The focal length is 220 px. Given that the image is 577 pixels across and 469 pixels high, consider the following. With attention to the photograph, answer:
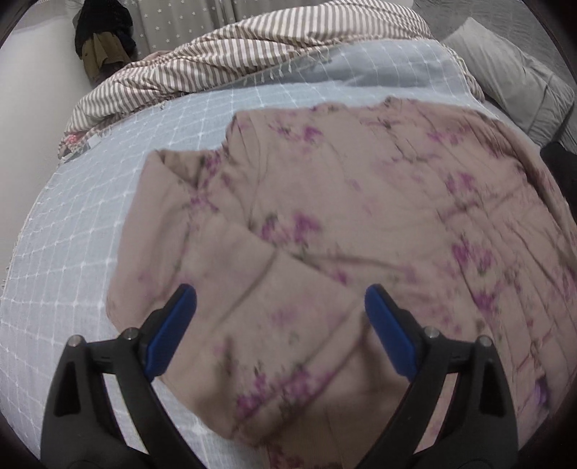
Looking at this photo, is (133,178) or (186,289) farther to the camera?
(133,178)

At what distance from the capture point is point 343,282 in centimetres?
15.8

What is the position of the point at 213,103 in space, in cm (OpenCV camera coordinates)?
(-17.3, -32.4, 49.5)

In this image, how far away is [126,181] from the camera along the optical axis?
342mm

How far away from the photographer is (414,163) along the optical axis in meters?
0.243

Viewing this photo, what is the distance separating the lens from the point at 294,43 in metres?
0.464

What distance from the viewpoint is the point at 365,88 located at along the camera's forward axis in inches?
19.23

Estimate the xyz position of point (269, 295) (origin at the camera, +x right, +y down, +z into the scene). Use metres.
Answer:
(-0.008, 0.049, 0.156)

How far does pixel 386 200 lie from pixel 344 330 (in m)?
0.135

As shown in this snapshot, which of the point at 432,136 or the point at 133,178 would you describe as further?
the point at 133,178

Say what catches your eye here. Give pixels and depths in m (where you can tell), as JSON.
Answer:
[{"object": "light blue checked cover", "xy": [90, 224], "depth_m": 0.289}, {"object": "wall", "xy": [32, 108]}, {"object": "brown-and-white striped blanket", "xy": [252, 43], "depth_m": 0.467}]

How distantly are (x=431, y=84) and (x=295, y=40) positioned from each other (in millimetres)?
454

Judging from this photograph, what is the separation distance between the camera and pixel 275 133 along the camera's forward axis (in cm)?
25.6

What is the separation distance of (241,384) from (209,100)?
2.038ft

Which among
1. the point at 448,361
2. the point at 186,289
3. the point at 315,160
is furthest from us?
the point at 315,160

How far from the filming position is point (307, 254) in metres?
0.174

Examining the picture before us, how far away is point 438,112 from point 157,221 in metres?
0.522

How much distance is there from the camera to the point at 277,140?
245mm
